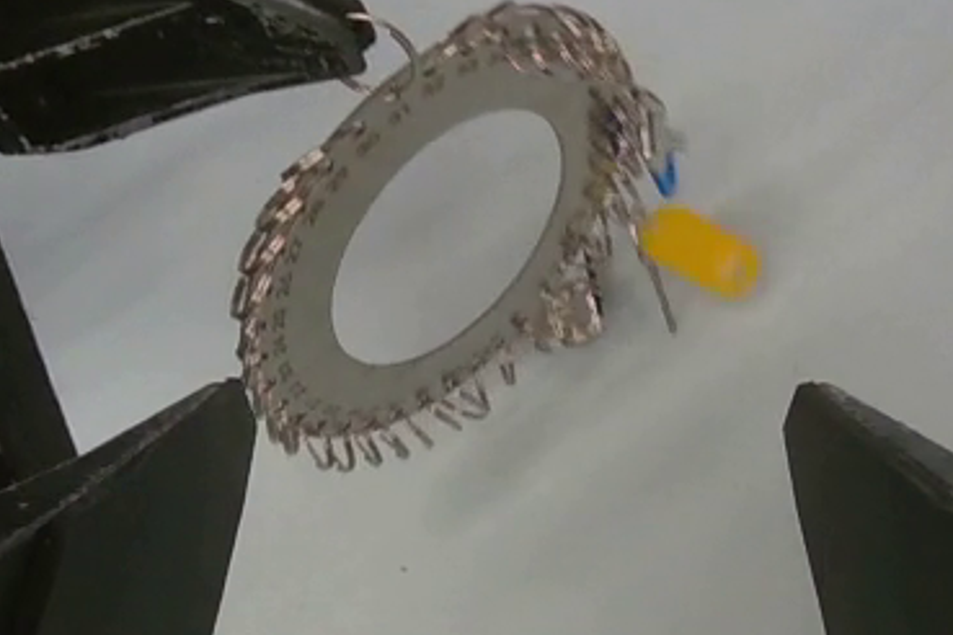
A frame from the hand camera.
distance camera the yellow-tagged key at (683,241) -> 376 mm.
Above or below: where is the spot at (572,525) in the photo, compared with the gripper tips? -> In the photo, the spot at (572,525) is below the gripper tips.
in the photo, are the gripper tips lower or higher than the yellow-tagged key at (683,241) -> In the photo, the gripper tips appear lower than the yellow-tagged key at (683,241).
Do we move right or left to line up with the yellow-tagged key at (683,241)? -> Right, that's it.
